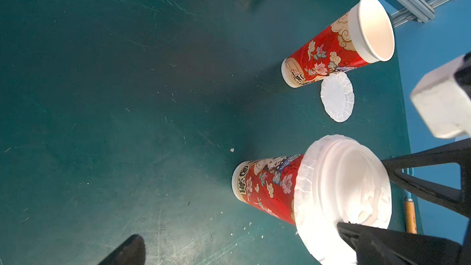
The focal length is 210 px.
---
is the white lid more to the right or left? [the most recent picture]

right

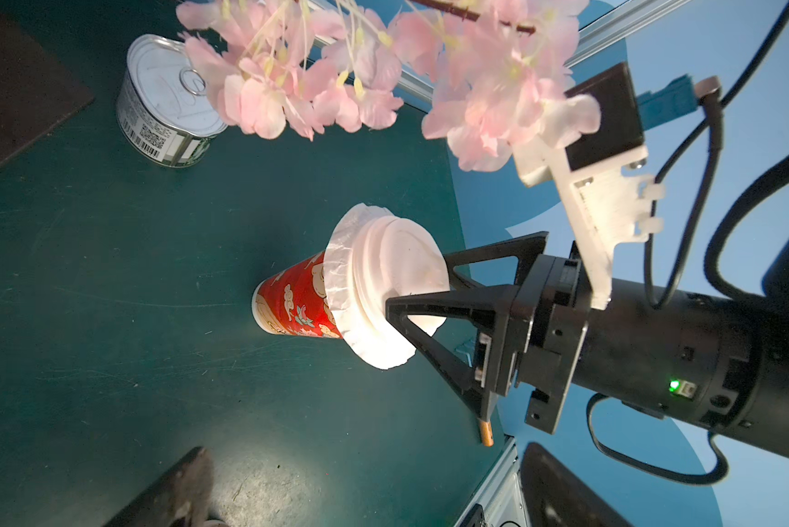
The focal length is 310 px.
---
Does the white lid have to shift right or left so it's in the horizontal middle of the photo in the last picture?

right

